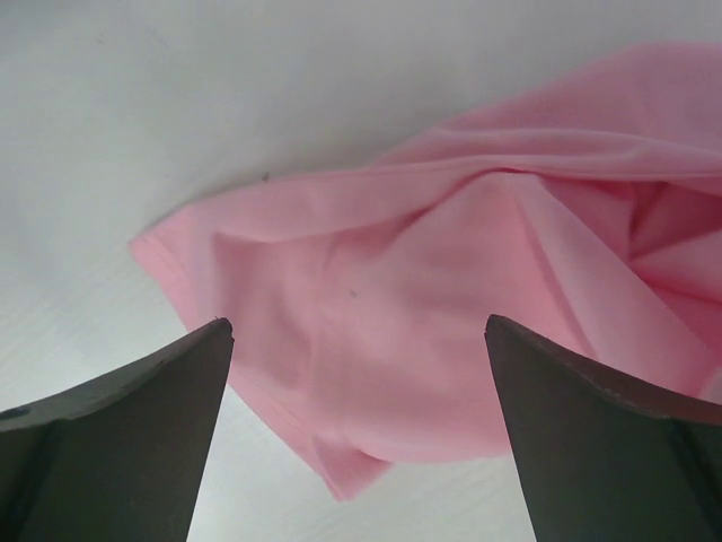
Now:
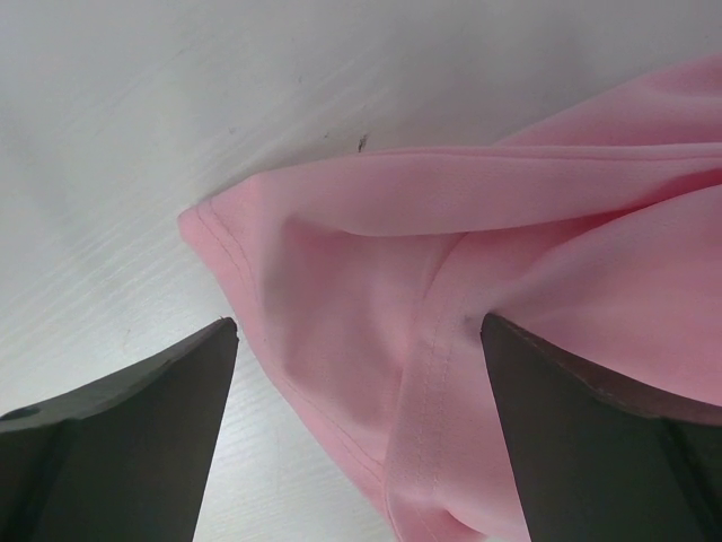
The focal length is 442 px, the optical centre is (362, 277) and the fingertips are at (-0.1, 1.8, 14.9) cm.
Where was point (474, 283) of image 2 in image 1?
[353, 267]
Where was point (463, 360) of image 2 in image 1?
[353, 327]
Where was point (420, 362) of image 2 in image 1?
[323, 333]
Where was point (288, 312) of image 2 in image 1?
[222, 304]
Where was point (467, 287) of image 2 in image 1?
[348, 270]
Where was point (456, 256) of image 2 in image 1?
[338, 249]
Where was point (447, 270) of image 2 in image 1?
[333, 260]
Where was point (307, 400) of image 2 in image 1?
[242, 376]
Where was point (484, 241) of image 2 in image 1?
[356, 235]
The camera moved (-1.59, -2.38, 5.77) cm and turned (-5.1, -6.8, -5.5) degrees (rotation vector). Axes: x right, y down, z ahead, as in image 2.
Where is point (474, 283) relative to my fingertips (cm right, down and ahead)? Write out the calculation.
Match in image 1: (353, 267)
Lens distortion: small
Without the rotation = (353, 267) rotated by (5.1, 6.8, 5.5) degrees = (409, 229)
Shift in x = 409 − 474 = -65 px
Pixels from centre = 409 − 362 = 47 px
Depth = (focal length × move right − pixels from centre × move ahead) ÷ shift = (442 × (-1.59) − 47 × 5.77) ÷ (-65) = (-702.78 − 271.19) ÷ (-65) = -973.97 ÷ (-65) = 15.0 cm
Right of the camera = (x − centre x) × depth ÷ focal length = (474 − 362) × 15.0 ÷ 442 = 3.8 cm
Down from the camera = (y − centre y) × depth ÷ focal length = (283 − 277) × 15.0 ÷ 442 = 0.2 cm
Offset = (right, down, depth) − fingertips = (3.8, 0.2, 15.0) − (-0.1, 1.8, 14.9) = (3.9, -1.6, 0.1) cm
Would closing now pinch that exact spot? maybe
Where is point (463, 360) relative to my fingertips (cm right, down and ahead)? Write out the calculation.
Match in image 1: (353, 327)
Lens distortion: small
Without the rotation = (353, 327) rotated by (5.1, 6.8, 5.5) degrees = (403, 289)
Shift in y = 289 − 360 = -71 px
Pixels from centre = 289 − 277 = 12 px
Depth = (focal length × move down − pixels from centre × move ahead) ÷ shift = (442 × (-2.38) − 12 × 5.77) ÷ (-71) = (-1051.96 − 69.24) ÷ (-71) = -1121.2 ÷ (-71) = 15.8 cm
Right of the camera = (x − centre x) × depth ÷ focal length = (463 − 362) × 15.8 ÷ 442 = 3.6 cm
Down from the camera = (y − centre y) × depth ÷ focal length = (360 − 277) × 15.8 ÷ 442 = 3.0 cm
Offset = (right, down, depth) − fingertips = (3.6, 3.0, 15.8) − (-0.1, 1.8, 14.9) = (3.7, 1.2, 0.9) cm
Would closing now pinch that exact spot? maybe
